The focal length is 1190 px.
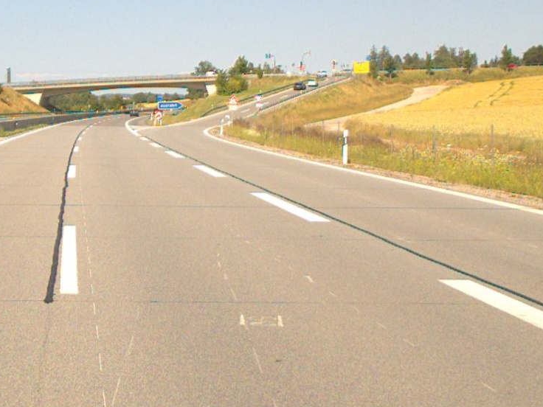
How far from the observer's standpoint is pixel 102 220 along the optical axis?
1678cm

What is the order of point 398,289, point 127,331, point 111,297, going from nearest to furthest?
point 127,331
point 111,297
point 398,289

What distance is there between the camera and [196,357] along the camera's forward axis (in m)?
7.57

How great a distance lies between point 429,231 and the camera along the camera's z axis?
636 inches

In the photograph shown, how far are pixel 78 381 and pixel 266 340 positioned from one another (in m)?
1.78

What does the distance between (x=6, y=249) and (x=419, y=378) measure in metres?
6.88

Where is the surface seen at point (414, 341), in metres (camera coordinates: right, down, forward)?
(0.95, 0.88, 8.37)

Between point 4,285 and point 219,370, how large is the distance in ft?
12.1

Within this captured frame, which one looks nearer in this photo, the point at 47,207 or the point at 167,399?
the point at 167,399

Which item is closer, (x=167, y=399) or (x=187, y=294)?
(x=167, y=399)

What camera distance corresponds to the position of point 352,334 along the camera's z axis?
8496mm

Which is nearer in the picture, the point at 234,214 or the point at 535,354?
the point at 535,354

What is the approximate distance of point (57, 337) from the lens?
802 cm

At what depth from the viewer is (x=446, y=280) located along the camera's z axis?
11.5 meters

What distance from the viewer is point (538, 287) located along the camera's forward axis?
11127 mm

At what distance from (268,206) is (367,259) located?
23.1 ft

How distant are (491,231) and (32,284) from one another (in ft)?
24.9

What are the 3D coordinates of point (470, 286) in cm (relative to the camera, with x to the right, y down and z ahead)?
(176, 70, 1114)

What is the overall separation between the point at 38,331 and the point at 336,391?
8.04 feet

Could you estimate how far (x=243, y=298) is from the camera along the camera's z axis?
9.96 m

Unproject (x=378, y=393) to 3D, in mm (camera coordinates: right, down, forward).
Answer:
(578, 994, 6810)

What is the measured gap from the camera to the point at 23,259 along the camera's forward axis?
1211cm

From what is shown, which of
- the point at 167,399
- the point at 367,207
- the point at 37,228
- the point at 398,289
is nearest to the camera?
the point at 167,399
